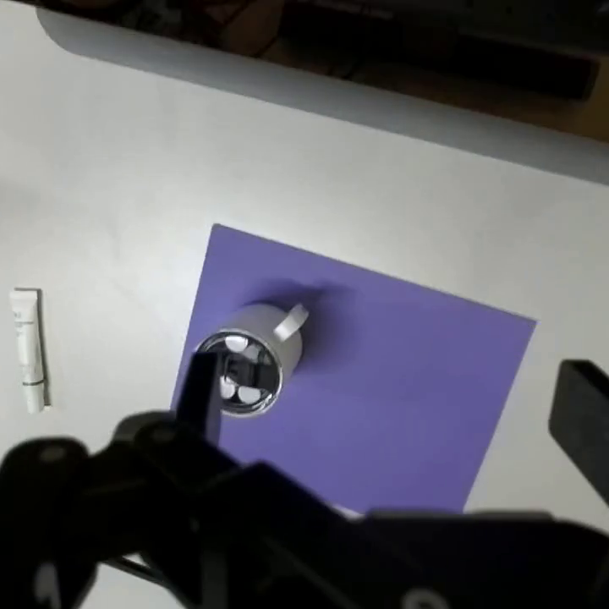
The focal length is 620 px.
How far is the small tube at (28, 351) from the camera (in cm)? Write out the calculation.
True size ≈ 14.2 cm
Opposite edges: (24, 289), (32, 413)
Size in pixels = √((32 - 24)² + (413 - 289)²) = 124 px
Distance from the camera = focal length · true size / size in pixels = 620 · 14.2 / 124 = 71.0 cm
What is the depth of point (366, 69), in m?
1.24
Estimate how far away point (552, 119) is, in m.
1.20
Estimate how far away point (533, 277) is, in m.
0.57
